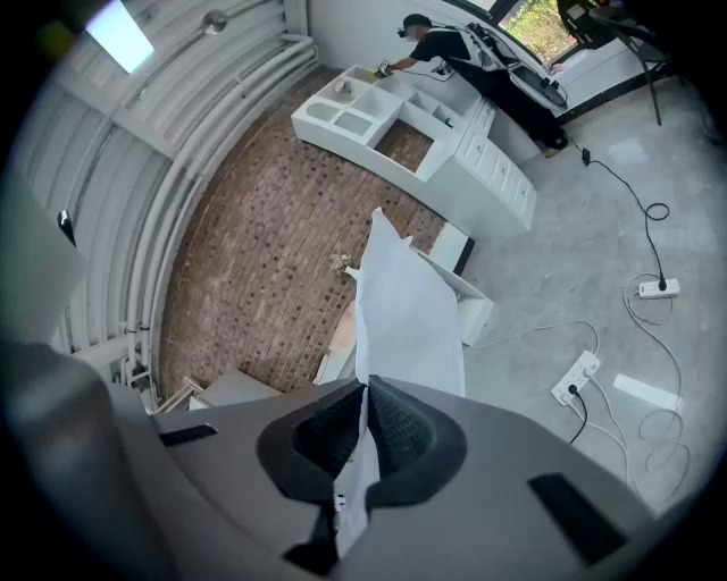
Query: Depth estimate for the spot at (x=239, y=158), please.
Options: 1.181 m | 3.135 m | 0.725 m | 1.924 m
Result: 1.181 m
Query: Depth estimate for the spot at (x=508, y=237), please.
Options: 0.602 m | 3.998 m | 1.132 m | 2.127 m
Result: 1.132 m
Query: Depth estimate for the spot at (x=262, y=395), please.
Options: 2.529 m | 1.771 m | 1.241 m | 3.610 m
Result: 1.241 m
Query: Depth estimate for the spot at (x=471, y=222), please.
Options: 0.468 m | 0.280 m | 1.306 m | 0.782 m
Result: 1.306 m
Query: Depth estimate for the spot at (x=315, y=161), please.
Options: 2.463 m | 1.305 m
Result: 1.305 m
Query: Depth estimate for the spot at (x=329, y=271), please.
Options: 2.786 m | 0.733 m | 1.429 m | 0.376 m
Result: 1.429 m
